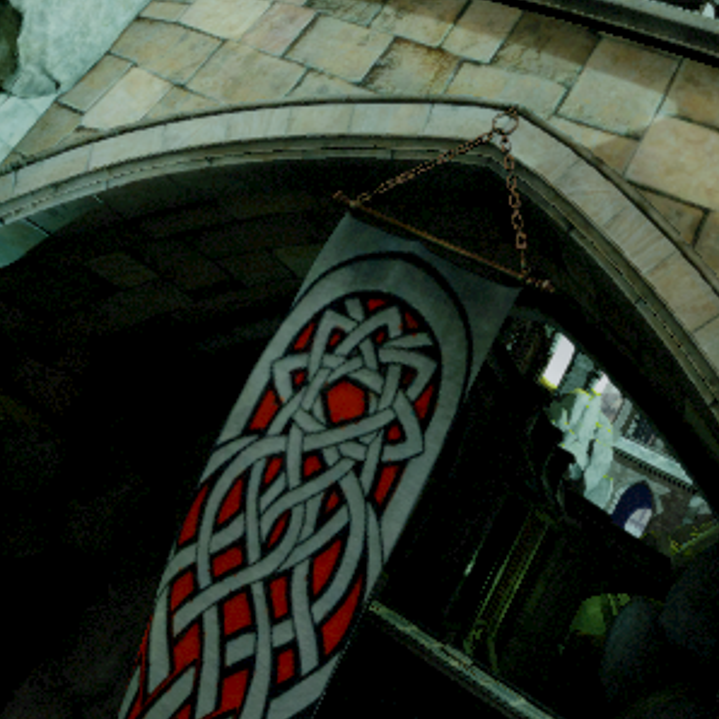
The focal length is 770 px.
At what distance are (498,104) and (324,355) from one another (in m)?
2.42

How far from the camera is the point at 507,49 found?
20.7 feet

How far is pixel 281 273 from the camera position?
30.8ft

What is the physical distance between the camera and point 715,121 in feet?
17.7

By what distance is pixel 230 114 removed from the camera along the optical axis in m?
7.01

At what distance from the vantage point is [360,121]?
6.47 metres

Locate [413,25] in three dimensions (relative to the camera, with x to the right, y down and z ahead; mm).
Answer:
(504, -3099, 6768)

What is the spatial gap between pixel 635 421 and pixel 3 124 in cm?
5216

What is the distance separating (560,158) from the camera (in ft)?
18.5

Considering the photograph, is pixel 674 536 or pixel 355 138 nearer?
pixel 355 138

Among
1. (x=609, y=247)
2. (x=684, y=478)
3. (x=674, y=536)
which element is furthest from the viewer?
(x=684, y=478)

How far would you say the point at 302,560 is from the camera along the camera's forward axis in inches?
226

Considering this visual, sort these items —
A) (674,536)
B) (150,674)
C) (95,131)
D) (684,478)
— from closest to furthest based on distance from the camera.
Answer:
(150,674) < (95,131) < (674,536) < (684,478)

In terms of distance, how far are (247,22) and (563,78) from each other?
3.32m

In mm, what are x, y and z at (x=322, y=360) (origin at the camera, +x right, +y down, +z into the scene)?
(-227, -37, 5905)

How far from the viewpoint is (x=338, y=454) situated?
18.8 ft

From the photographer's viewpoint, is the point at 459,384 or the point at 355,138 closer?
the point at 459,384

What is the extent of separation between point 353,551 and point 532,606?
31845 mm

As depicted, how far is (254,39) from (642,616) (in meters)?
18.7

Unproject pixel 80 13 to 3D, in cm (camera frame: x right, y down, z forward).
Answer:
(-256, -330, 741)

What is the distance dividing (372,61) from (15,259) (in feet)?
13.2

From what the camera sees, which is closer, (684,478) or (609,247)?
(609,247)

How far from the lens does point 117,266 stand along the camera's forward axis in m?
8.89
